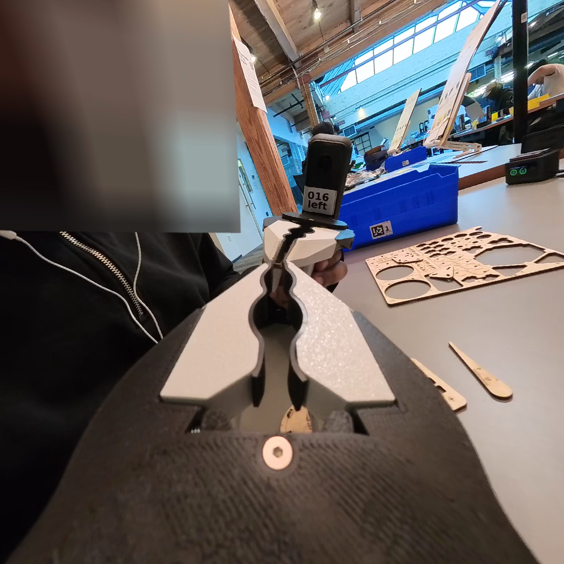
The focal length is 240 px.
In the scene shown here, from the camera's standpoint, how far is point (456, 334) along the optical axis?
0.734ft

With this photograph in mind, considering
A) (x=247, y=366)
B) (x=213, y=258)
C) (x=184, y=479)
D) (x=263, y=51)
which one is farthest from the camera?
(x=263, y=51)

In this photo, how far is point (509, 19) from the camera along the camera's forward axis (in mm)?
4808

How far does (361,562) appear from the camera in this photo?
0.037 m

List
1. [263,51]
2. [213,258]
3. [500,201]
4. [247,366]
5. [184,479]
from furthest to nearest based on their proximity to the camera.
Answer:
[263,51] → [500,201] → [213,258] → [247,366] → [184,479]

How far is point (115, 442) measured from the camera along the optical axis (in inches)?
2.12

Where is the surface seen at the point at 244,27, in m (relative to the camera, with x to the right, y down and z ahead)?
(-0.595, -3.939, 3.807)

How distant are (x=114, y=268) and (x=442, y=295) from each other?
1.164 ft

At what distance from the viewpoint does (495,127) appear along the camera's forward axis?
350.5 centimetres

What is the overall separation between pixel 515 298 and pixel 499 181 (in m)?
0.566

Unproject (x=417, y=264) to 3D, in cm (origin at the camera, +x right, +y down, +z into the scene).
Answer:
(20.3, -2.5, 37.0)

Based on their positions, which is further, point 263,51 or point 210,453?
point 263,51

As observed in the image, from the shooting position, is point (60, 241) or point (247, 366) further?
point (60, 241)

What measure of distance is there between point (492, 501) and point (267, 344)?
0.282 metres

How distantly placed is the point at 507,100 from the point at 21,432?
5.374 metres

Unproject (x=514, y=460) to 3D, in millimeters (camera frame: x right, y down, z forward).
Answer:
(123, 95, 130)

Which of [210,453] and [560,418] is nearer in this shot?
[210,453]

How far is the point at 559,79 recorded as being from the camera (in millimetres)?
2447

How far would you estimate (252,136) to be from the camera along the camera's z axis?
1.852 meters

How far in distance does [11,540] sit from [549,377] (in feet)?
1.211

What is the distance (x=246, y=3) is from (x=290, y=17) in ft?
3.527

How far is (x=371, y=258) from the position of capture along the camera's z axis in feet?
1.495

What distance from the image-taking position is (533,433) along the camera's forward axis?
0.138 meters
